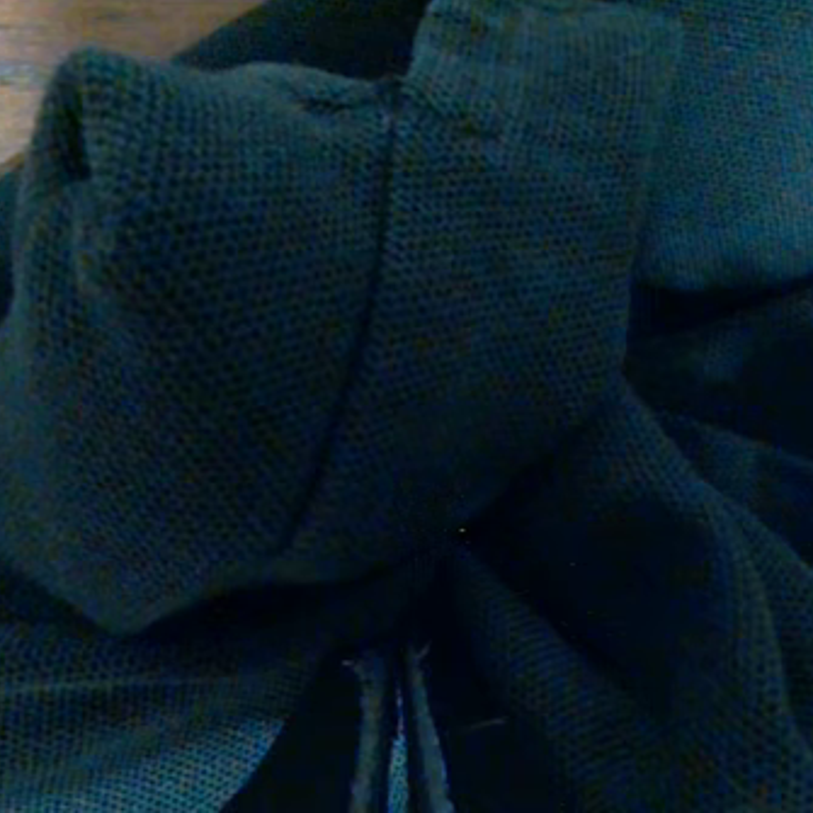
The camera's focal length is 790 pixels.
To aim the TCP right at the fabric at column 379, row 462, is that up or down in the image?
(A) down (B) up
=> (B) up
what is distance of the fabric at column 379, row 462 to the camera
(A) 7 centimetres (B) 5 centimetres
=> (A) 7 centimetres
